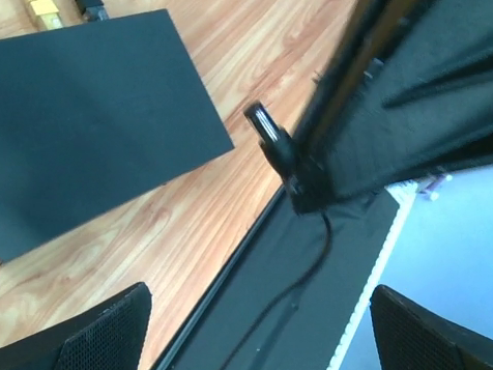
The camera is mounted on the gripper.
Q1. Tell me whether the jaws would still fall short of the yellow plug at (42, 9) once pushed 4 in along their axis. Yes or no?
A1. yes

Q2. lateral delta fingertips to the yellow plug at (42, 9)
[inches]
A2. 4.8 in to the left

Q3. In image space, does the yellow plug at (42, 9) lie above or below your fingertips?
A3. above

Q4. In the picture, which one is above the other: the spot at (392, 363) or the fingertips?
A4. the fingertips

